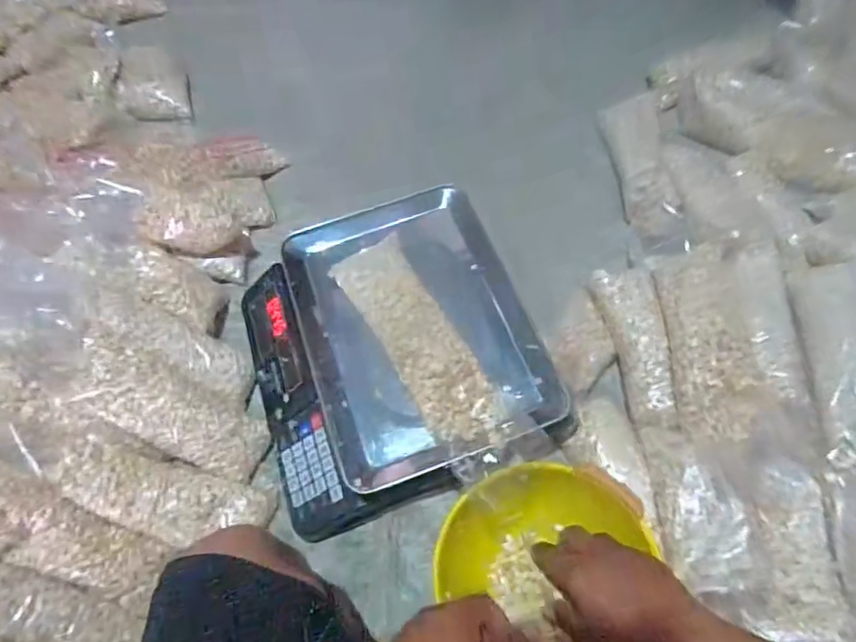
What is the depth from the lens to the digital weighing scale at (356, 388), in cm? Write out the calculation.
Edge pixels: (269, 431), (533, 324)
Real span across the view ≈ 33.6 cm
Span in pixels = √((533 - 269)² + (431 - 324)²) = 285 px
Focal length ≈ 540 px
Depth = focal length · real span / span in pixels = 540 · 33.6 / 285 = 63.7 cm
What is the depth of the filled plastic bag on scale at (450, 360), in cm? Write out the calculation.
Edge pixels: (361, 248), (519, 458)
Real span across the view ≈ 27.6 cm
Span in pixels = √((519 - 361)² + (458 - 248)²) = 263 px
Depth = focal length · real span / span in pixels = 540 · 27.6 / 263 = 56.7 cm
